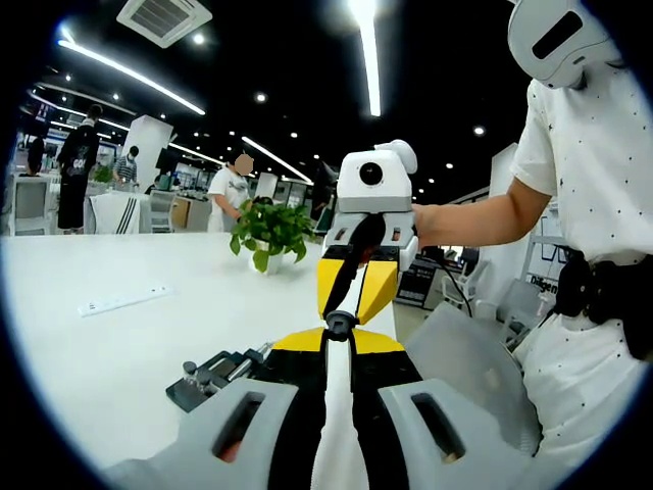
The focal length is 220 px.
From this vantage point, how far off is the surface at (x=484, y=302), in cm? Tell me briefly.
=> Maybe 193.9 cm.
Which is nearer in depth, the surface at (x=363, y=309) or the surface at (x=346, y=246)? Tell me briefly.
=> The surface at (x=363, y=309) is closest.
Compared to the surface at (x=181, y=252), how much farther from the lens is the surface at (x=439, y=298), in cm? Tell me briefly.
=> by 198.8 cm
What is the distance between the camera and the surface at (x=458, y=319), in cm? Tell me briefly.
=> 37.0 cm or so.
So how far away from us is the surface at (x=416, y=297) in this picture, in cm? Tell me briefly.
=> The camera is 290.2 cm from the surface at (x=416, y=297).
